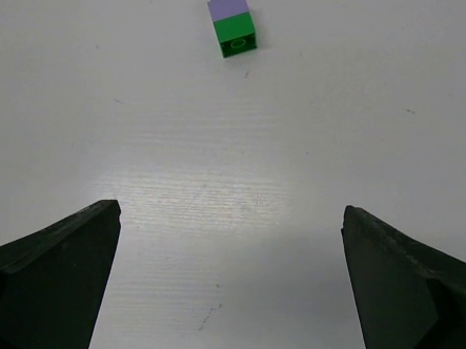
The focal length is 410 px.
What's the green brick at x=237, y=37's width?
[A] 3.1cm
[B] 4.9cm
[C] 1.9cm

[A]

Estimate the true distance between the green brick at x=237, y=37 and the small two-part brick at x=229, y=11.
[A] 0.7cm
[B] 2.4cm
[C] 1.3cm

[B]

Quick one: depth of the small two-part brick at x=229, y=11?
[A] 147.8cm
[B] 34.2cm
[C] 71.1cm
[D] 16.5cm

[B]

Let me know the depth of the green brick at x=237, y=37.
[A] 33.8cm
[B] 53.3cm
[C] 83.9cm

[A]

